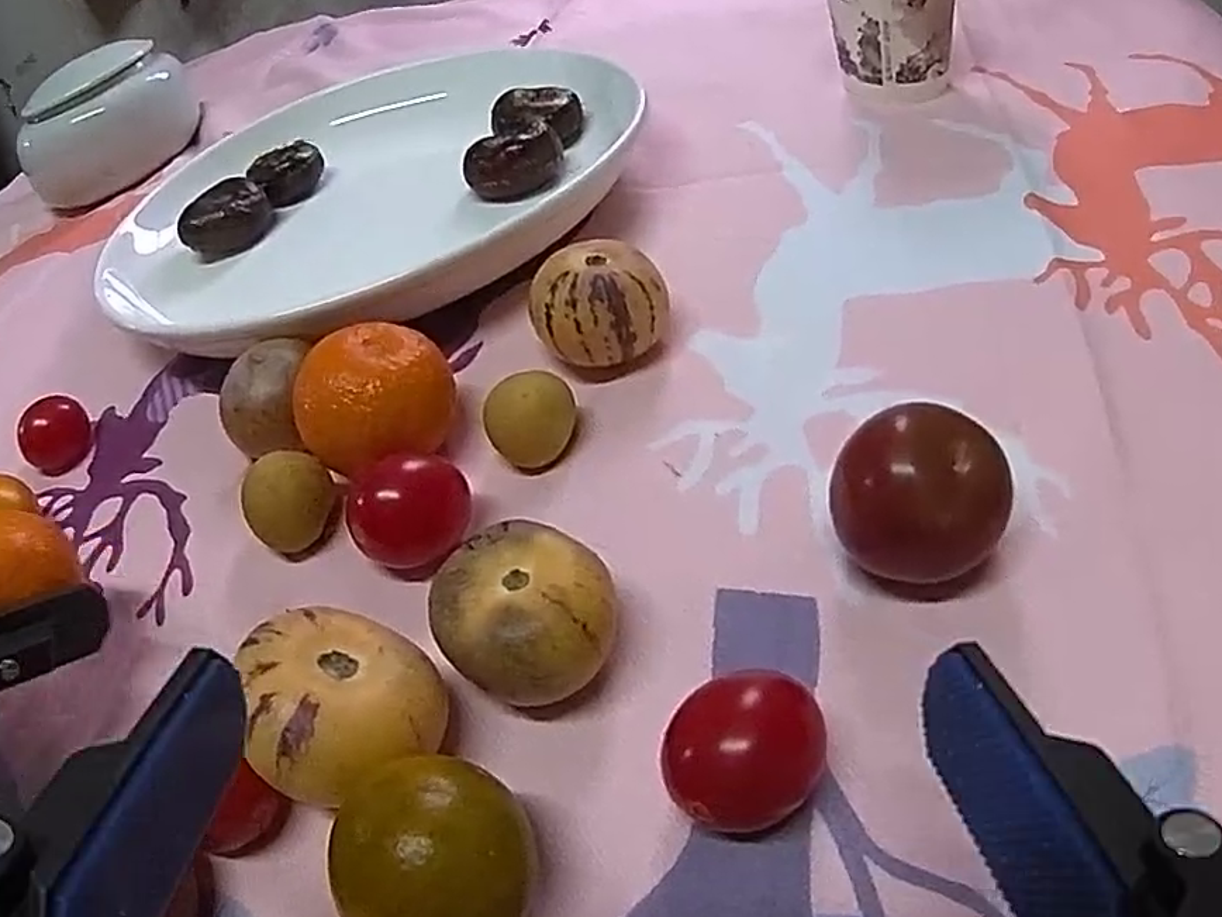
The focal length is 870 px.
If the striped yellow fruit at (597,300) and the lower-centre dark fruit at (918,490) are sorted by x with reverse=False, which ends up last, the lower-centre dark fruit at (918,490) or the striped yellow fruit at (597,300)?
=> the lower-centre dark fruit
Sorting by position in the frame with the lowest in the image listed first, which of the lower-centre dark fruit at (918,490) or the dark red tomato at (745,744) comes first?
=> the dark red tomato
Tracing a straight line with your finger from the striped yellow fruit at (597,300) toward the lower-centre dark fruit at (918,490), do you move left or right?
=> right
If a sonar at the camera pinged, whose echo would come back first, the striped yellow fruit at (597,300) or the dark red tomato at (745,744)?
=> the dark red tomato
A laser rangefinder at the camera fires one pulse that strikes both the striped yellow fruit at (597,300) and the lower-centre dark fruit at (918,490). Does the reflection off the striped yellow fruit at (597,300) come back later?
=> yes
